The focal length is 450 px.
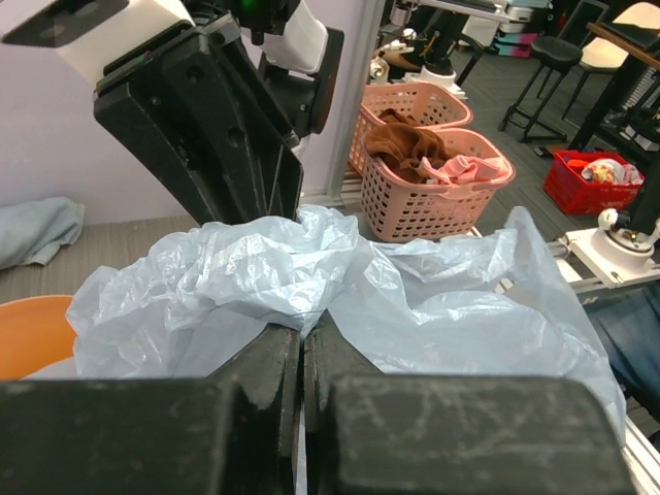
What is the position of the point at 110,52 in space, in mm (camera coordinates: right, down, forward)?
(-100, -89, 197)

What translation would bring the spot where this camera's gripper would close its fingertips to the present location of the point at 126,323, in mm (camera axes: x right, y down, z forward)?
(-50, 3, -22)

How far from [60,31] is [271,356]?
173mm

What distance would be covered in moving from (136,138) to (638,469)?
0.835 metres

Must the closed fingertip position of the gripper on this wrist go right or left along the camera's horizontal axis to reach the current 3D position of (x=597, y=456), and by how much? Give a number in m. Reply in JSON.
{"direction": "right", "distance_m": 0.028}

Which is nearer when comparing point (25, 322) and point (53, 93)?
point (25, 322)

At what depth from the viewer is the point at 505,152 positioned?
318.3 centimetres

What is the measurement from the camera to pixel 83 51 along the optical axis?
194 millimetres

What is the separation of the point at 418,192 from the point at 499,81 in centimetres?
388.9

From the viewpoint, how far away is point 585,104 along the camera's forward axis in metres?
3.880

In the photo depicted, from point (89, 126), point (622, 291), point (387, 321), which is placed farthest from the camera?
point (622, 291)

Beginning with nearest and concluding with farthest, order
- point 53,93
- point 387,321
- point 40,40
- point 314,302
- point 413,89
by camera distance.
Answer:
1. point 314,302
2. point 387,321
3. point 40,40
4. point 53,93
5. point 413,89

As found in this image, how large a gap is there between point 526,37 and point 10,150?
477.3cm

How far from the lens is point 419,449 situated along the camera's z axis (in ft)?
0.102

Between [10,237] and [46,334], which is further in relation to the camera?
[10,237]

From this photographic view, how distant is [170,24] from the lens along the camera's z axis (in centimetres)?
19.5

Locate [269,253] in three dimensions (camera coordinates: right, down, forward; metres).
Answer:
(-0.016, 0.002, 0.119)

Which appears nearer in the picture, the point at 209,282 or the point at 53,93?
the point at 209,282

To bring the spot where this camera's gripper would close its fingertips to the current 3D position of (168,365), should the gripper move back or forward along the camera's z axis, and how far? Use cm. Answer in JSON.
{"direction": "back", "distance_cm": 2.6}

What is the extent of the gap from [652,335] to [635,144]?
2.990 m

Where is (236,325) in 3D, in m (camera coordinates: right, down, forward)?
(-0.024, 0.020, 0.115)

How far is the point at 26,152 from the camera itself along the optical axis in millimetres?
744

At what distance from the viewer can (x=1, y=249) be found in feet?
2.282

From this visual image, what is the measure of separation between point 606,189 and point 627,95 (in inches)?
43.23

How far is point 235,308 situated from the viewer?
0.368 ft

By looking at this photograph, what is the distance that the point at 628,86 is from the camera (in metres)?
3.083

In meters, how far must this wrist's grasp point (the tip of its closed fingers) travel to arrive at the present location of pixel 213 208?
0.096
